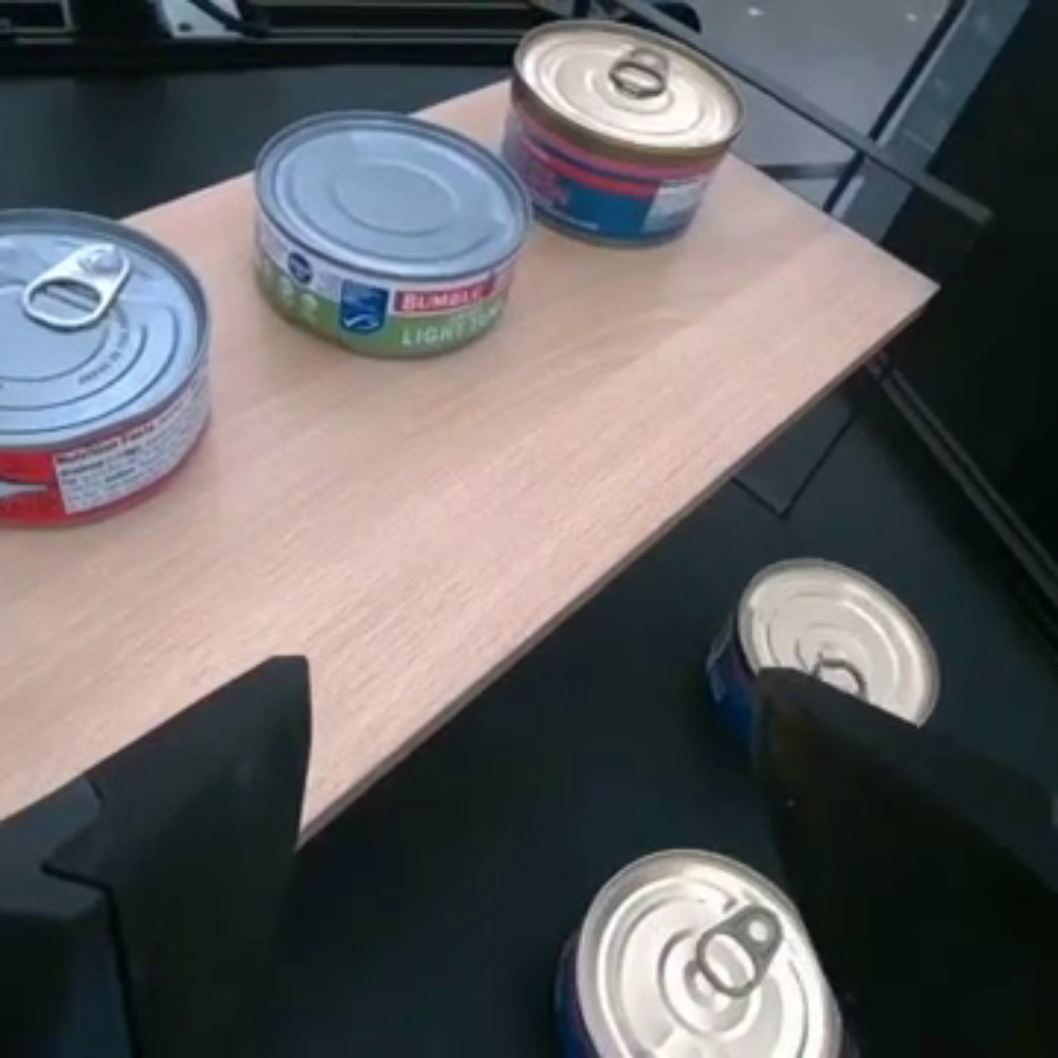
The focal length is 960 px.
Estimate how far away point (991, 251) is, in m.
1.31
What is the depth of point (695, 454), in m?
0.29
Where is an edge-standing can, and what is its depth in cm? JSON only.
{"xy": [24, 327], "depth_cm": 23.8}
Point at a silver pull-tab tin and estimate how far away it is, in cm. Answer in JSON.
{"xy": [77, 289], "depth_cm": 24.9}
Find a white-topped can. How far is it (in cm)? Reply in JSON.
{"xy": [692, 980], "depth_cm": 30.0}
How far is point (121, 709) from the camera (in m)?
0.21
